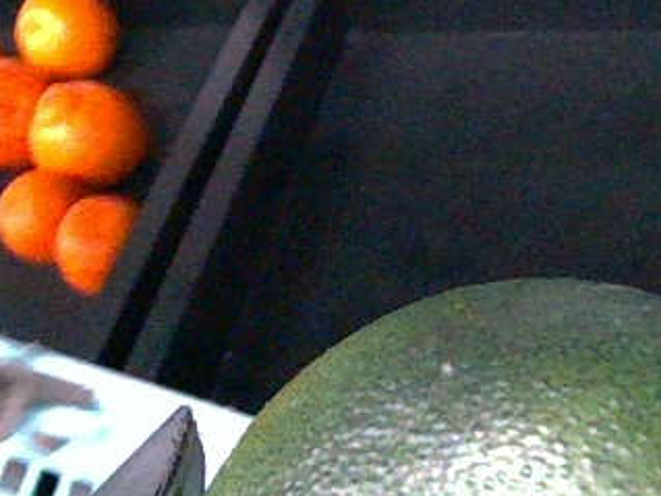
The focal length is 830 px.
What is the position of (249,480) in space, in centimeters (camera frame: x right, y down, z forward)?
(-0.7, 2.1, 7.5)

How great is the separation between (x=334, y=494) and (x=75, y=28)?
78.1 cm

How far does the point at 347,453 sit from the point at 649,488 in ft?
0.080

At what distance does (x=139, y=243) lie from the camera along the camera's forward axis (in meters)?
0.595

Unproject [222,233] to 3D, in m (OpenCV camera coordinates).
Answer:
(-0.078, -0.011, 0.606)

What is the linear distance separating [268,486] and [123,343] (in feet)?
1.648

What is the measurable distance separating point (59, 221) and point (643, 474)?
65.6 cm

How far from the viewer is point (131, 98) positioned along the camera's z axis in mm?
783

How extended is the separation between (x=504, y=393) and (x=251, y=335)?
549 mm

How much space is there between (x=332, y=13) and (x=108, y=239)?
0.304 meters

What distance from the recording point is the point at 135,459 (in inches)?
3.29

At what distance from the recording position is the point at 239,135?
2.162 feet

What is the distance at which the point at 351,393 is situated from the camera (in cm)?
7.5

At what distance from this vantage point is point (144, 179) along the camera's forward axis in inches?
27.97

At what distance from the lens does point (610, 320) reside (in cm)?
7.4

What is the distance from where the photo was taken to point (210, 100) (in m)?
0.677

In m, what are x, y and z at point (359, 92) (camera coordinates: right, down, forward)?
(0.027, -0.140, 0.742)

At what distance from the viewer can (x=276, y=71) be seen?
69.8cm
